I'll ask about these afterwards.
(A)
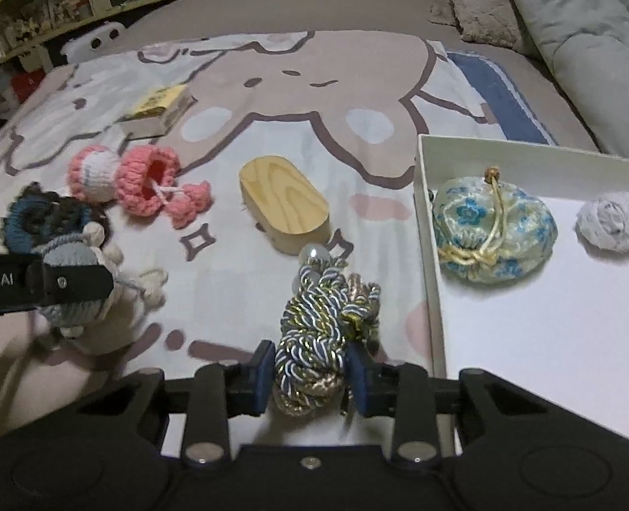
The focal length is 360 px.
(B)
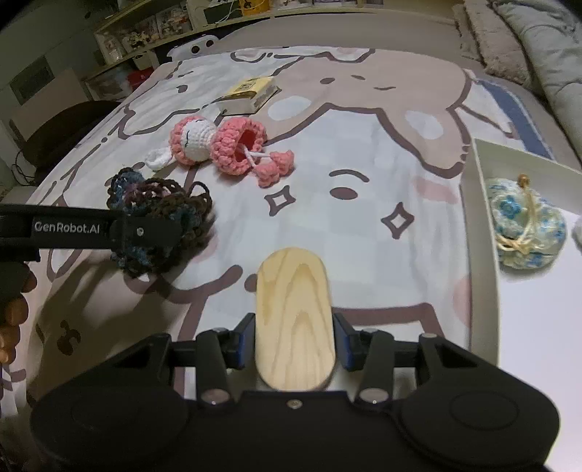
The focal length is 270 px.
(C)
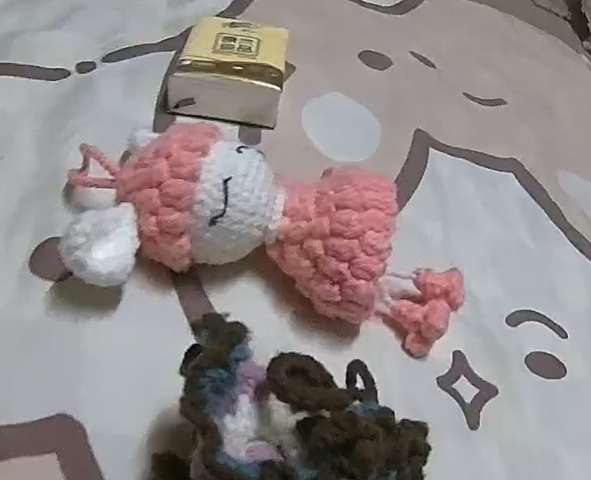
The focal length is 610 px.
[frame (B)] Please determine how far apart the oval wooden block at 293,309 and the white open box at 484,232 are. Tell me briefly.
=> It's about 12.8 cm.
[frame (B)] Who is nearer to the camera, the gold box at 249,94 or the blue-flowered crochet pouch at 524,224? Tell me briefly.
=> Closer: the blue-flowered crochet pouch
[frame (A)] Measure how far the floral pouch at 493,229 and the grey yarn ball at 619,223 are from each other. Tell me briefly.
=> Looks like 11.1 cm.
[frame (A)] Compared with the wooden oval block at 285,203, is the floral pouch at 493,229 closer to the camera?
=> yes
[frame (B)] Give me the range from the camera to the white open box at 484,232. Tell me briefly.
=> Looks like 14.3 cm.
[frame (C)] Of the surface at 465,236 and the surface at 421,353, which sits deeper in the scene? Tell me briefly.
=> The surface at 465,236 is further.
